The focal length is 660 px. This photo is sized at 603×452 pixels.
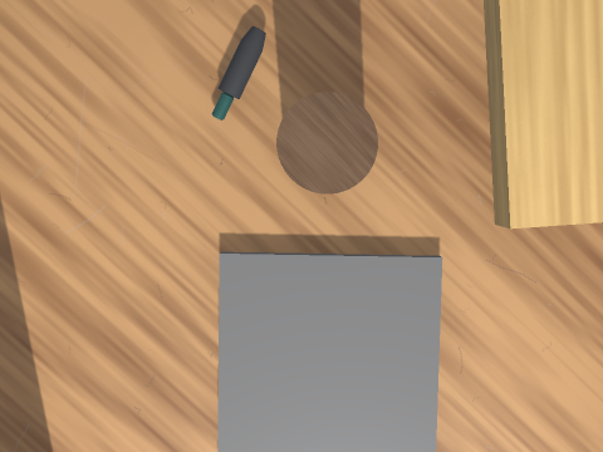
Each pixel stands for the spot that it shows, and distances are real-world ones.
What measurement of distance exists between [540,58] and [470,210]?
6.7 centimetres

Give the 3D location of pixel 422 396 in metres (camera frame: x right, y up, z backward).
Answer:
(0.051, -0.072, -0.280)

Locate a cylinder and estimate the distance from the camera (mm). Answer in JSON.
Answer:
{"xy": [327, 142], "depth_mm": 223}

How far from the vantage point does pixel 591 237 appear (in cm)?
28.0

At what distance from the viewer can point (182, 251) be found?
28.4cm

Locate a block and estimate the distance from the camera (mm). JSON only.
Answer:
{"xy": [550, 112], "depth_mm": 253}

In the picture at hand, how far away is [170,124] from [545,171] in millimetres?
153

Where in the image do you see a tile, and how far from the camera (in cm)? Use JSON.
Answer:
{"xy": [328, 352], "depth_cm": 28.0}

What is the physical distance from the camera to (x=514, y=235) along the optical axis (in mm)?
280

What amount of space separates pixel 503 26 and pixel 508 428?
169 mm

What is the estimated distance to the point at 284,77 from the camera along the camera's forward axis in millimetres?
278

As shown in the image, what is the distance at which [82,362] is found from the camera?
0.289 m

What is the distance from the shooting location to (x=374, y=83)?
0.277 metres

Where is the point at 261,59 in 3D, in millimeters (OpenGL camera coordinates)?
(-16, 69, -278)

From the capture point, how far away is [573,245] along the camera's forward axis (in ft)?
0.918

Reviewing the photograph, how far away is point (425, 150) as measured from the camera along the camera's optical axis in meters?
0.279

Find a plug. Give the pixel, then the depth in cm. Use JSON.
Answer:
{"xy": [239, 70], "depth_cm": 26.9}

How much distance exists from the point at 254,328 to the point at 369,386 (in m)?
0.055
